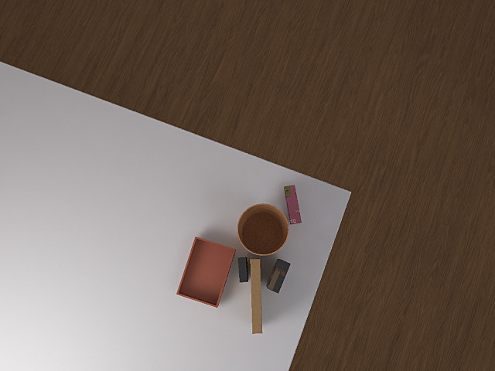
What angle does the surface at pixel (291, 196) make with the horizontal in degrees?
1°
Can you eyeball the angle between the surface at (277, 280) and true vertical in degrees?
90°
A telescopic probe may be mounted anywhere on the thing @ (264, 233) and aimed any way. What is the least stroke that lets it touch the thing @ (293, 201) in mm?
17 millimeters
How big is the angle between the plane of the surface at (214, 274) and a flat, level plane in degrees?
0°
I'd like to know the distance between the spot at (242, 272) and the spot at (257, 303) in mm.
66 millimeters
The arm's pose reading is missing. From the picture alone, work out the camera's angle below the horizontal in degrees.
80°
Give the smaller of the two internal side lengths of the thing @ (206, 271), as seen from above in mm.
84 millimeters
